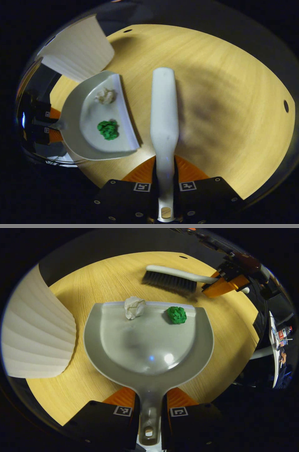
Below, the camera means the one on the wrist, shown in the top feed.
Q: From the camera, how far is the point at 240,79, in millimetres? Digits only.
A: 144
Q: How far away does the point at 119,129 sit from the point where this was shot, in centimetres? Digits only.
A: 19.3
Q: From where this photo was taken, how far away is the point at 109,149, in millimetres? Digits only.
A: 188
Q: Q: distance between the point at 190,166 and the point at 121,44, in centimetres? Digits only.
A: 43.4
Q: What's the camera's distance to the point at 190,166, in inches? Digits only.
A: 3.6
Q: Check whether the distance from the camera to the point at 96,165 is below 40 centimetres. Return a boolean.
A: true
